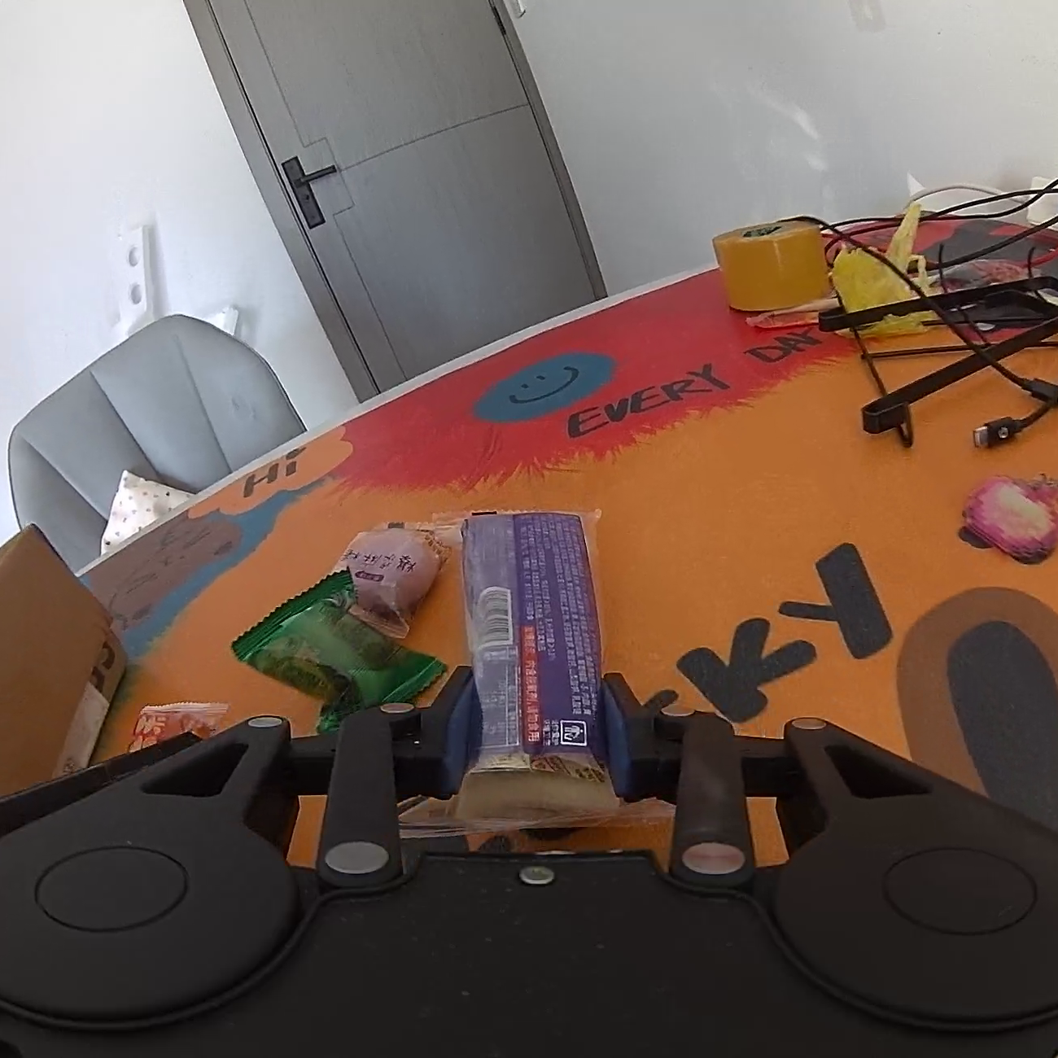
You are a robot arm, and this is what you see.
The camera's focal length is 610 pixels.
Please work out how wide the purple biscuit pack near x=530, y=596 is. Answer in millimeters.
Roughly 30 mm

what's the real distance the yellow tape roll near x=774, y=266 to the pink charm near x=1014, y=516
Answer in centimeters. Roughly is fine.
Roughly 25 cm

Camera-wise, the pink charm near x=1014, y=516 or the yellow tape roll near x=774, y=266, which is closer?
The pink charm

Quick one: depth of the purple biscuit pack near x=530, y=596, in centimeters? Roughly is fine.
Roughly 15 cm

